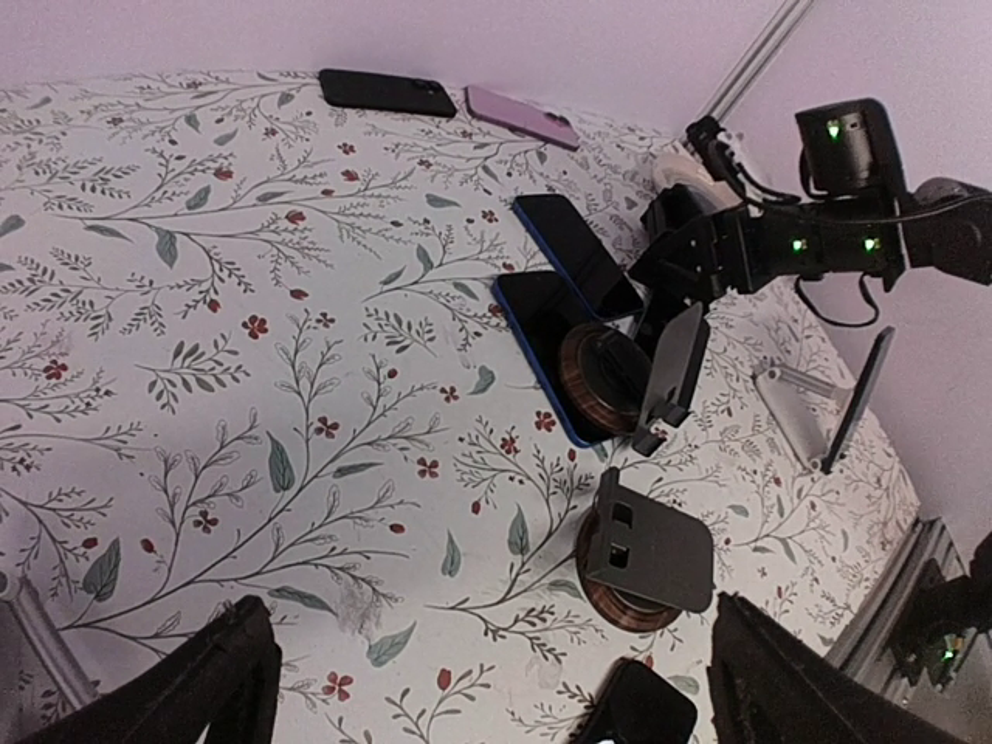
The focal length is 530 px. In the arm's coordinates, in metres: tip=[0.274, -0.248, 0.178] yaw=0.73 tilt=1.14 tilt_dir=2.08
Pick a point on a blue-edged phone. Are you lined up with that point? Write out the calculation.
Blue-edged phone: pixel (543, 309)
Going straight down, the gripper lands at: (343, 667)
Error right in the picture ≈ 0.115 m
Error up in the picture ≈ 0.259 m
Picture right, in the arm's axes = (cos(yaw), sin(yaw)) = (cos(0.73), sin(0.73)) = (0.745, 0.667)
Picture up, in the arm's axes = (-sin(yaw), cos(yaw)) = (-0.667, 0.745)
Move = error right · picture right + error up · picture up = 0.115 · (0.745, 0.667) + 0.259 · (-0.667, 0.745) = (-0.087, 0.270) m
New position = tip + move = (0.274, -0.248) + (-0.087, 0.270) = (0.187, 0.022) m
Distance to move = √((-0.087)² + 0.270²) = 0.284 m
Lined up (within 0.02 m)? 0.284 ≥ 0.02, so no
